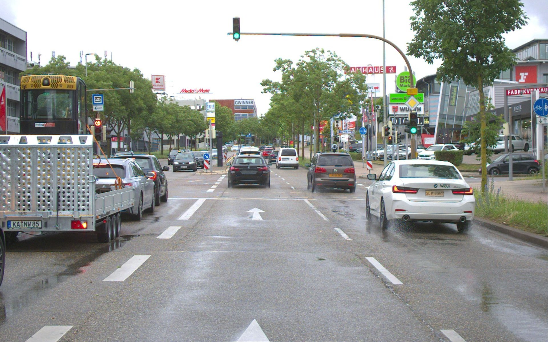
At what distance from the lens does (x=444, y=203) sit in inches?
731

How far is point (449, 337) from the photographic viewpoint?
26.9 ft

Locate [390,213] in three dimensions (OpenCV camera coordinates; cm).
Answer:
(243, 93, 2007)

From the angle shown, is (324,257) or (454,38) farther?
(454,38)

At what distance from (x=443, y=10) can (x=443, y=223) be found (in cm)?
868

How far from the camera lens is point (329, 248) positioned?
16.0m

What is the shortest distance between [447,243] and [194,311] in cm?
876

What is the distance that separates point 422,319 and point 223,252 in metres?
6.50

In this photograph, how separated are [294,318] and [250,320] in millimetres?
414

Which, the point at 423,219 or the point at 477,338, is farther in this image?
the point at 423,219

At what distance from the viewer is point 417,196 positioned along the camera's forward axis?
735 inches

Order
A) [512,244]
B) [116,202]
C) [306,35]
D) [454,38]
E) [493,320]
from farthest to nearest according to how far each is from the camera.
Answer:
[306,35]
[454,38]
[512,244]
[116,202]
[493,320]

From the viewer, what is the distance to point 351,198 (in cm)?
3349

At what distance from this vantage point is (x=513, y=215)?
840 inches

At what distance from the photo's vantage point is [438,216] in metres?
18.6

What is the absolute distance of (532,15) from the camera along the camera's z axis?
25415 mm

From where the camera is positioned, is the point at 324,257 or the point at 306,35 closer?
the point at 324,257

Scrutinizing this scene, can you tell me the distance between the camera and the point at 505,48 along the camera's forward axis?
2490 cm

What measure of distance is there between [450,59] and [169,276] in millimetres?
16412

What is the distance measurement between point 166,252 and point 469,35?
1244 centimetres

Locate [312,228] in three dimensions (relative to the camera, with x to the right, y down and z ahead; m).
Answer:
(0.84, 1.26, 20.20)

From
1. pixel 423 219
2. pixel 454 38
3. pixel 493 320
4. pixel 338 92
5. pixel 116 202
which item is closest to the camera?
pixel 493 320

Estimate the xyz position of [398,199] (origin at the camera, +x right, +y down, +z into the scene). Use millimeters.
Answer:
(2457, 624, 19055)
